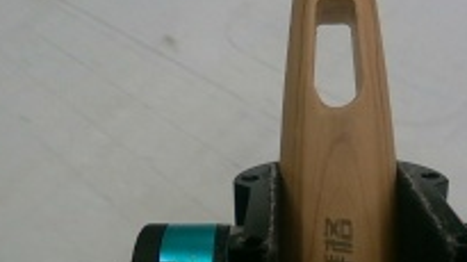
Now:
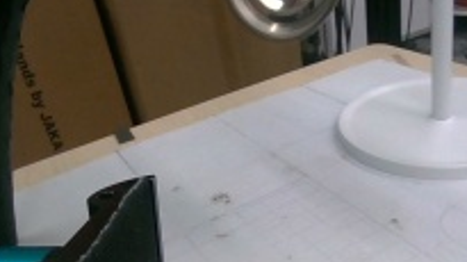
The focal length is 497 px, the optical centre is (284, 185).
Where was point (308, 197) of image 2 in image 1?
[59, 27]
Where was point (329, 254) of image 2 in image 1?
[78, 103]
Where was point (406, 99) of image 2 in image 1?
out of view
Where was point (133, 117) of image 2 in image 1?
out of view
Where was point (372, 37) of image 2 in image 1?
out of view
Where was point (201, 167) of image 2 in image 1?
out of view
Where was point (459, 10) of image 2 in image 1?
out of view
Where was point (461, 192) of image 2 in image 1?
out of view
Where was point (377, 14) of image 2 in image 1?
out of view
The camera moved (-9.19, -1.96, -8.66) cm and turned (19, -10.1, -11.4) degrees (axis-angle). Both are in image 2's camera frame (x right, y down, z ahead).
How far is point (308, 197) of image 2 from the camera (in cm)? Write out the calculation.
Match in image 1: (59, 27)
Lens distortion: small
With the camera's turn undone = (59, 27) rotated by (-19, 10.1, 11.4) degrees = (183, 172)
Parallax in x = 183 - 308 = -125 px
Pixels from centre = 183 - 284 = -101 px
Depth = (focal length * move right - pixels from centre * move ahead) / parallax = (497 * (-9.19) - (-101) * (-8.66)) / (-125) = (-4567.43 - 874.66) / (-125) = -5442.09 / (-125) = 43.5 cm
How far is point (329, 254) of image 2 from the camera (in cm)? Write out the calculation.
Match in image 1: (78, 103)
Lens distortion: small
With the camera's turn undone = (78, 103) rotated by (-19, 10.1, 11.4) degrees = (179, 240)
Parallax in x = 179 - 329 = -150 px
Pixels from centre = 179 - 284 = -105 px
Depth = (focal length * move right - pixels from centre * move ahead) / parallax = (497 * (-9.19) - (-105) * (-8.66)) / (-150) = (-4567.43 - 909.3) / (-150) = -5476.73 / (-150) = 36.5 cm
